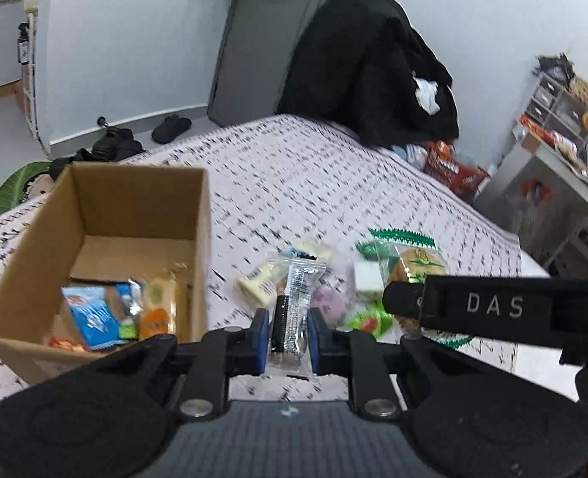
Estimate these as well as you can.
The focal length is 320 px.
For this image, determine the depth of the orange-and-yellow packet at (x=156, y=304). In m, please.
Approximately 0.223m
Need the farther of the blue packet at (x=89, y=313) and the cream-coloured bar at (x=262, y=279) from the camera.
The cream-coloured bar
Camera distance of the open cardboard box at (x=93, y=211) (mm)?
Approximately 287mm
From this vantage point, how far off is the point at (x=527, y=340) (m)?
Approximately 0.064m
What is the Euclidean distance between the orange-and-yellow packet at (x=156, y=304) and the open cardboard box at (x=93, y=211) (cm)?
Approximately 14.9cm
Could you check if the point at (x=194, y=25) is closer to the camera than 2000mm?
Yes
